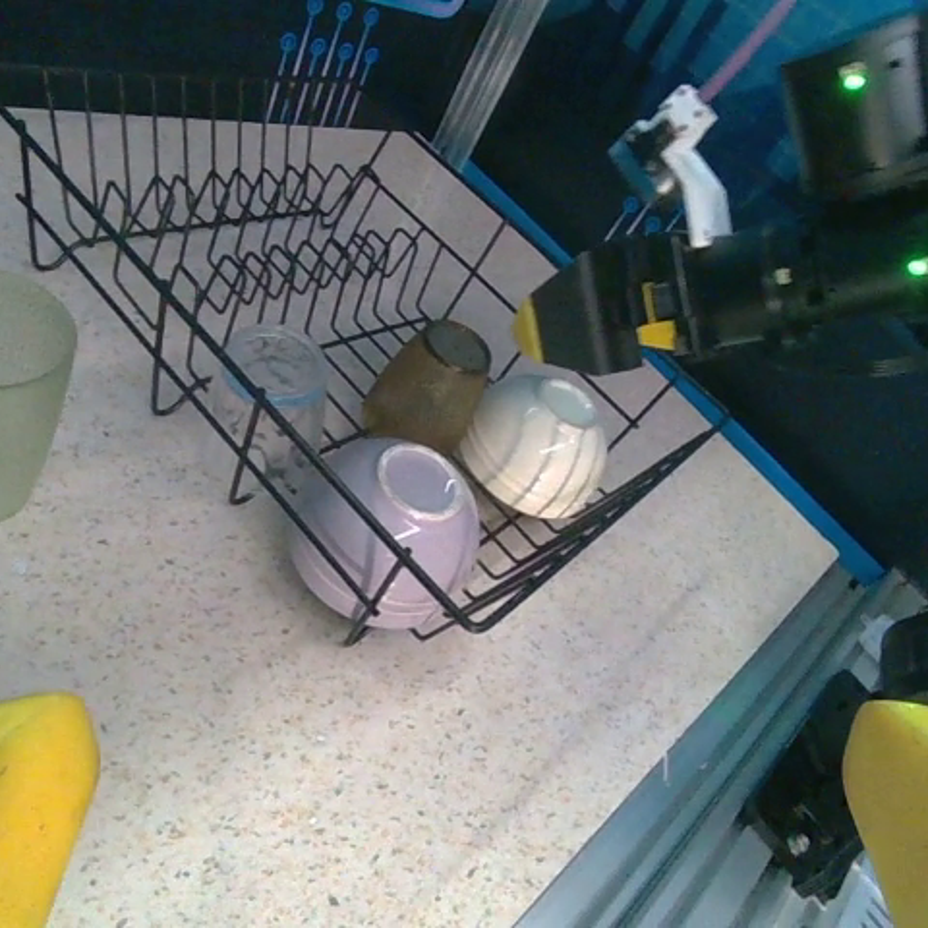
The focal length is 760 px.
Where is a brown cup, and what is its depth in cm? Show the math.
Pixel: (424, 397)
Edges: (386, 367), (475, 403)
Apparent size = sqrt((475 - 386)^2 + (403 - 367)^2) = 96 px
Physical size: about 6.5 cm
Depth = focal length * physical size / apparent size = 760 * 6.5 / 96 = 51.5 cm
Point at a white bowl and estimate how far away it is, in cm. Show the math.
Pixel: (536, 443)
Edges: (510, 505), (567, 382)
Apparent size = sqrt((567 - 510)^2 + (505 - 382)^2) = 136 px
Physical size: about 9.7 cm
Depth = focal length * physical size / apparent size = 760 * 9.7 / 136 = 54.2 cm
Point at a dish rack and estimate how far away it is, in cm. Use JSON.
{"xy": [217, 223], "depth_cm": 60.8}
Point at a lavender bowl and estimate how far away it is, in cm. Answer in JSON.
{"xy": [410, 488], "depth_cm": 40.6}
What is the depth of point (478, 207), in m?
0.891
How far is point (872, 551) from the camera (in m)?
0.784
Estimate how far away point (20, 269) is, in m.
0.506
